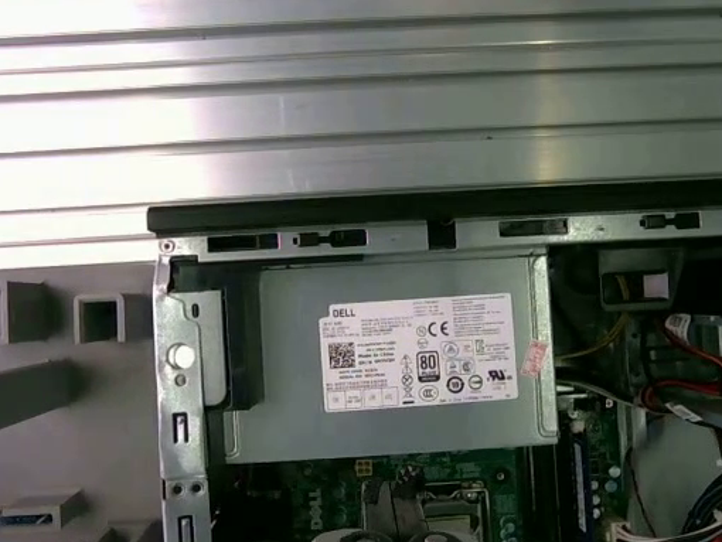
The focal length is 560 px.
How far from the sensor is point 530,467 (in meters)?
0.36

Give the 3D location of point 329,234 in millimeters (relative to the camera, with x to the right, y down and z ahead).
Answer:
(-12, -14, 215)

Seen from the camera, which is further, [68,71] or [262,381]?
[68,71]

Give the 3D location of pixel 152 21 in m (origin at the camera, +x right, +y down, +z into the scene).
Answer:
(-0.143, -0.171, 0.385)

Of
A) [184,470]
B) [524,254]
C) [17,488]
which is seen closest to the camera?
[184,470]

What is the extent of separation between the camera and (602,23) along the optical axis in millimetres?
395

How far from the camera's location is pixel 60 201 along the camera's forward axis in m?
0.38

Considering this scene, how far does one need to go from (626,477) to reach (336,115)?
30.9 centimetres

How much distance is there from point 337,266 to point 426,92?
0.698ft

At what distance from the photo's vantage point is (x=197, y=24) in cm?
38.6

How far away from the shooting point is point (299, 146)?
0.38 metres

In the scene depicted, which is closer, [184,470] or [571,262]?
[184,470]

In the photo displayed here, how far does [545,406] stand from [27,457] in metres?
0.33

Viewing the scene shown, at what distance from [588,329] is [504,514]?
133mm

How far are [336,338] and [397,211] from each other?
5.5 cm

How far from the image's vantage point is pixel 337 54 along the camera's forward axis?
1.274 ft

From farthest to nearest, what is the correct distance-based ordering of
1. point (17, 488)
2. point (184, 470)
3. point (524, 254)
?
point (17, 488), point (524, 254), point (184, 470)

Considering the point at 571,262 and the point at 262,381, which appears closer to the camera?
the point at 262,381

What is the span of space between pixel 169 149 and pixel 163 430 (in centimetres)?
23.2

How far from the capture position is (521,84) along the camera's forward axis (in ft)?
1.28

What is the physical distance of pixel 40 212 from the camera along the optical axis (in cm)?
37.6

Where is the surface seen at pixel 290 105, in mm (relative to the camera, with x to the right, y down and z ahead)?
(-48, -113, 385)

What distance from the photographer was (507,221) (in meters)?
0.22
